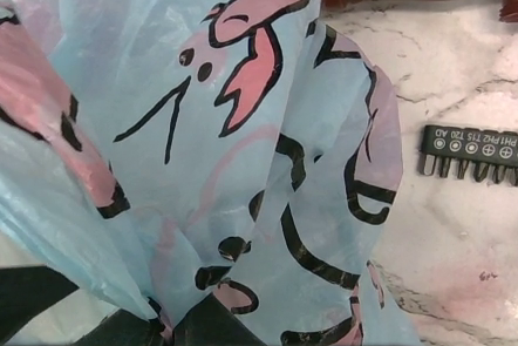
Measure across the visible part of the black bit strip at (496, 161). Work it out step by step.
Actual span ≈ 2.3 cm
Edges: (493, 182), (501, 131)
Apparent span = √((501 - 493)² + (182 - 131)²) = 52 px
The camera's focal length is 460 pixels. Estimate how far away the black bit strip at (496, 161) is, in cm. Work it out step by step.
Distance from the camera = focal length × actual span / apparent span = 460 × 2.3 / 52 = 20.3 cm
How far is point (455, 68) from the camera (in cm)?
21.8
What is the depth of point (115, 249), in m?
0.092
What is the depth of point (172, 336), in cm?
8.9
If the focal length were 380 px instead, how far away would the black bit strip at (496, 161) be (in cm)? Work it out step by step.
Distance from the camera = focal length × actual span / apparent span = 380 × 2.3 / 52 = 16.8 cm
